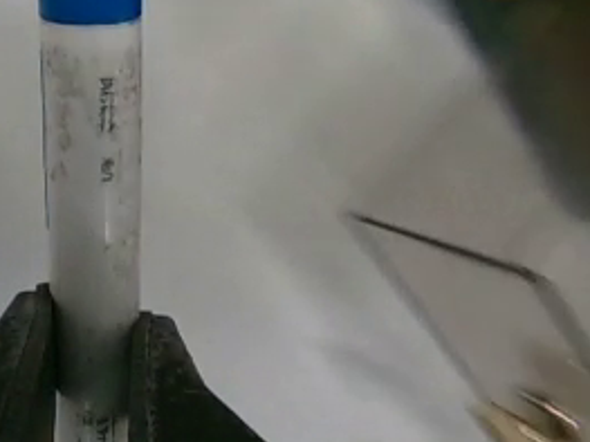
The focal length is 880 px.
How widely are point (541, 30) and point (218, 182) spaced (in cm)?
14.7

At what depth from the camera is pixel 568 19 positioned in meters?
0.360

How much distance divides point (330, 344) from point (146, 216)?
10.5cm

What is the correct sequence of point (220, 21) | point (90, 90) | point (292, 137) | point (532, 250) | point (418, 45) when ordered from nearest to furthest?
point (90, 90) → point (220, 21) → point (292, 137) → point (418, 45) → point (532, 250)

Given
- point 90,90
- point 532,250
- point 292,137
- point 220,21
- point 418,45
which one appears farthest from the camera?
point 532,250

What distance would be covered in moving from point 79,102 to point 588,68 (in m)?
0.296

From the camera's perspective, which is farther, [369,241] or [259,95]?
[369,241]

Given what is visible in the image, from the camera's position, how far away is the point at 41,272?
289mm

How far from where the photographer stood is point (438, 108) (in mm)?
382

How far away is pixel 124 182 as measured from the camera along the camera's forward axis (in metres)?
0.130

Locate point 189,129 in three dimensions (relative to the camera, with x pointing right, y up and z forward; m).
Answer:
(-0.038, 0.033, 0.313)

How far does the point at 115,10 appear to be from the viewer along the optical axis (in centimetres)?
11.9

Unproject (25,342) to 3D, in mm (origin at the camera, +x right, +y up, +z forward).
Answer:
(-37, -17, 117)

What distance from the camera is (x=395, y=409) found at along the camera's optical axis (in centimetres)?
40.1

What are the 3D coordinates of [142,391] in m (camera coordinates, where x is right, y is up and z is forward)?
(-0.018, -0.020, 0.102)

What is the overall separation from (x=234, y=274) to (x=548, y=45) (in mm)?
159

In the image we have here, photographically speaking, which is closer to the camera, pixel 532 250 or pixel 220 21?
pixel 220 21

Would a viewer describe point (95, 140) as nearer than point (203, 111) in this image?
Yes

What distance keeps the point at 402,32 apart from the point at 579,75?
0.076 metres

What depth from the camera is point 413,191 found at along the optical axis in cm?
38.3

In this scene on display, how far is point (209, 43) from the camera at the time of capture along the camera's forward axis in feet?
1.022

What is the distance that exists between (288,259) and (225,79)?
0.077m

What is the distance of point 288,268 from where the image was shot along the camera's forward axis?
35.1 cm
